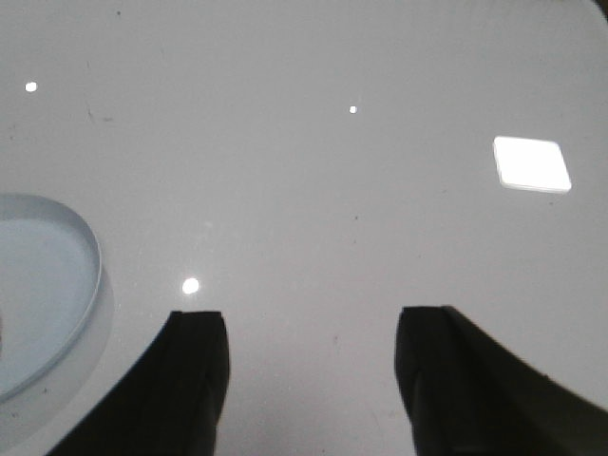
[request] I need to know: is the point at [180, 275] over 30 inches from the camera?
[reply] Nope
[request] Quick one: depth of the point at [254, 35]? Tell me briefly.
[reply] About 24.1 inches.
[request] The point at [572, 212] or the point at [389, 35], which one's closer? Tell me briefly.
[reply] I'd say the point at [572, 212].
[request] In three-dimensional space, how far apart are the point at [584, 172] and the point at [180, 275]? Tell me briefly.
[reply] It's about 15.8 inches.
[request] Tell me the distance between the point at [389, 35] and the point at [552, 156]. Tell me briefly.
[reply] Straight line: 10.5 inches.
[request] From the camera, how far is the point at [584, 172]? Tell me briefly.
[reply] Close to 18.5 inches.
